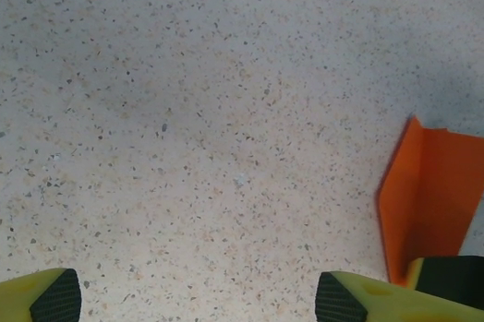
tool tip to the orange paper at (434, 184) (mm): 300
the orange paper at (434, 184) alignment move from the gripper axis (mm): right: 205 and down: 90
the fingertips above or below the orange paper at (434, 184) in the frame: below
